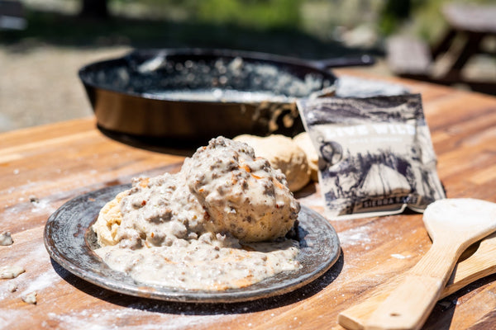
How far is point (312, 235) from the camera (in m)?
0.729
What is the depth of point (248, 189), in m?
0.744
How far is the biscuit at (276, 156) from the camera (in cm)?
92.4
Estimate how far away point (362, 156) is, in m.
0.896
